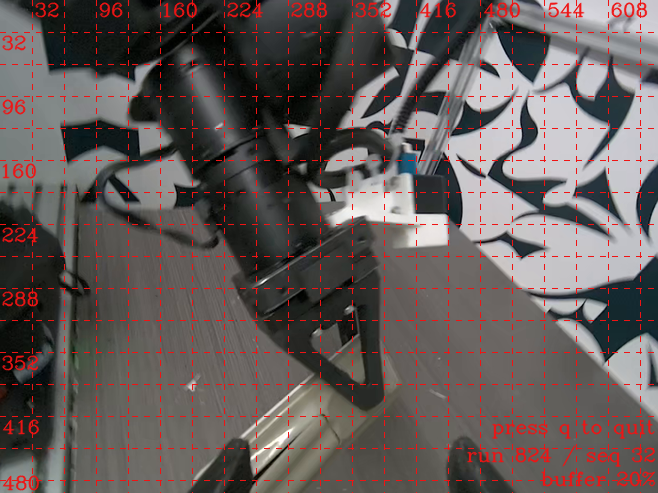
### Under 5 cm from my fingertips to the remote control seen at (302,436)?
No.

